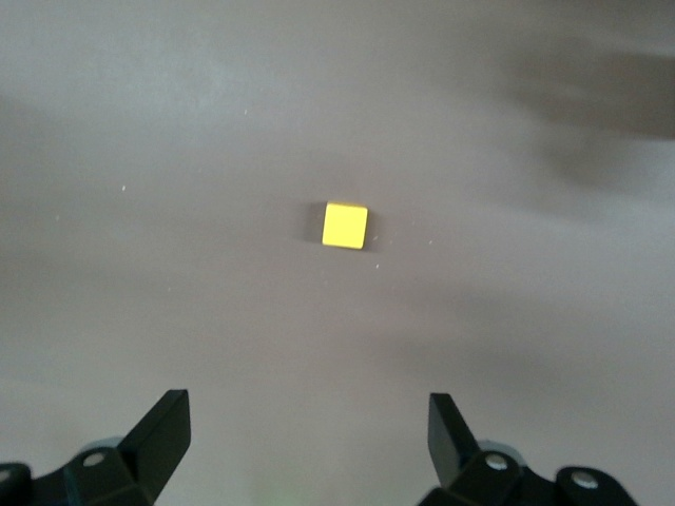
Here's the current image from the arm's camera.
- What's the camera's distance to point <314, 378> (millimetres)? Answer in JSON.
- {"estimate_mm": 591}
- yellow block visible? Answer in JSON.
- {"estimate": true}
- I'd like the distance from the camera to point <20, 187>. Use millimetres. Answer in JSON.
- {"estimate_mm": 544}
